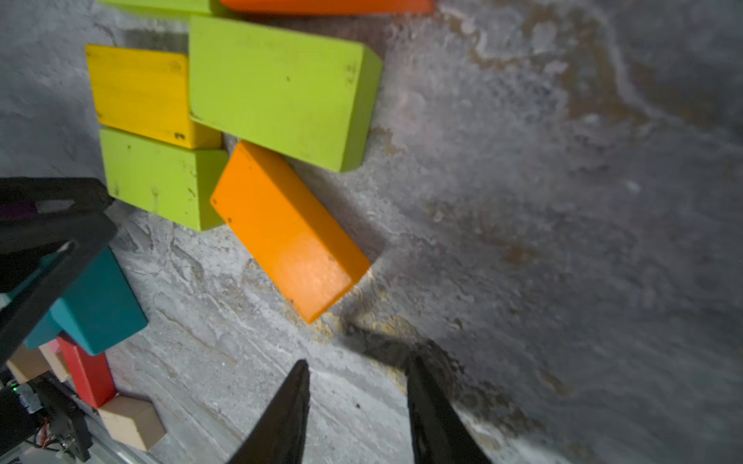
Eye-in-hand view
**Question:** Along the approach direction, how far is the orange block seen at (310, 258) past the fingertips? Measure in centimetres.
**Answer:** ~0.8 cm

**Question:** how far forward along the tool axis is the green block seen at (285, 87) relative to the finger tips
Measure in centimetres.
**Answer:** ~2.0 cm

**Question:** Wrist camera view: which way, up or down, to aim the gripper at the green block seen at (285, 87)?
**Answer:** Up

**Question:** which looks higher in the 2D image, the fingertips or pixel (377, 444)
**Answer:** The fingertips

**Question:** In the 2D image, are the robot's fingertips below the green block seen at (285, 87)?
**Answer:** Yes

